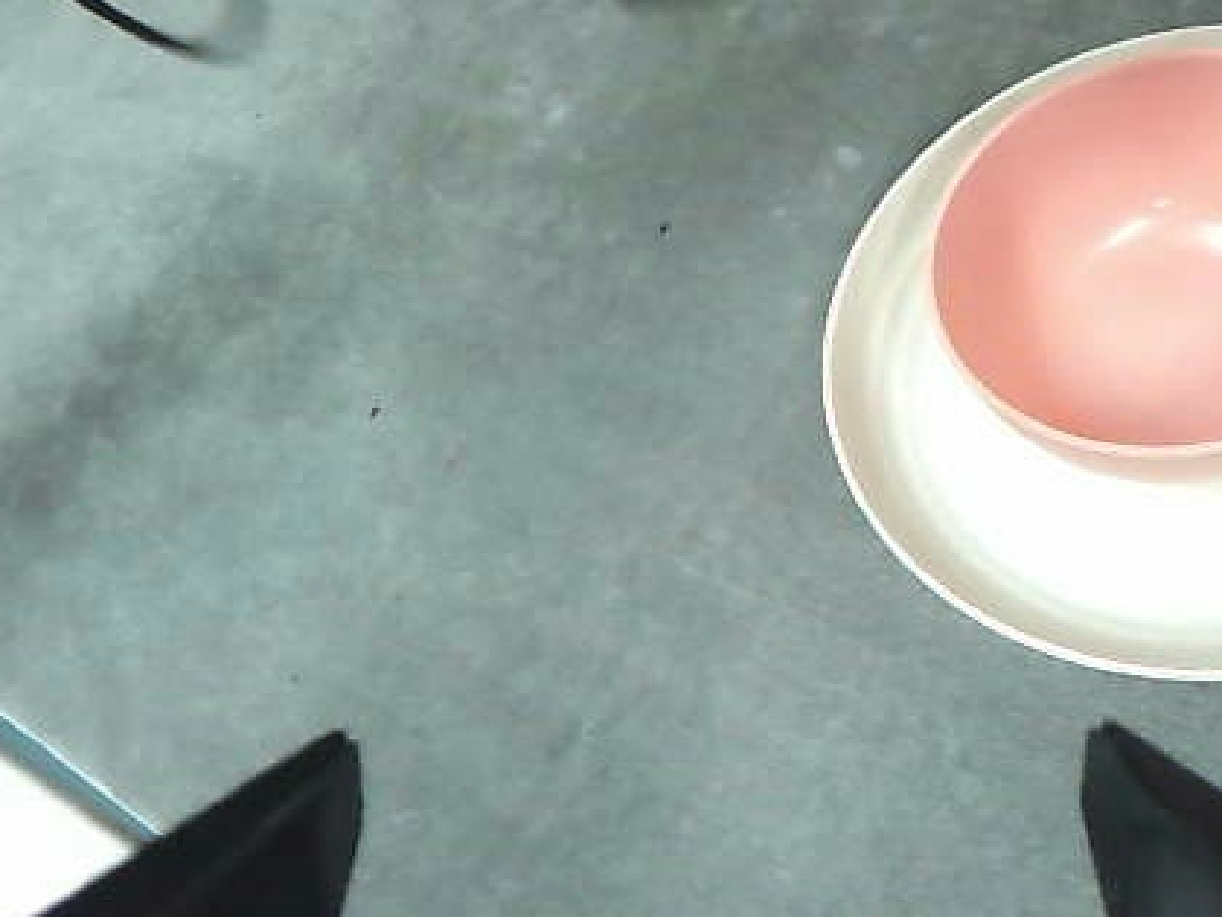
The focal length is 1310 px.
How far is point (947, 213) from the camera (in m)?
0.360
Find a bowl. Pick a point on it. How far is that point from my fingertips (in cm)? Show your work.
Where the fingertips would meet: pixel (732, 771), depth ~ 12.3 cm
Bowl: pixel (1185, 248), depth ~ 38.7 cm
Ahead = object depth - fingertip depth = 38.7 - 12.3 = 26.4 cm
Right of the fingertips ~ 13.6 cm
Down from the fingertips ~ -9.1 cm
Distance = sqrt(ahead**2 + right**2 + down**2) = sqrt(26.4**2 + 13.6**2 + (-9.1)**2) = 31.1 cm
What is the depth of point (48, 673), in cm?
46.3
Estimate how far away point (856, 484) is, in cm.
36.7
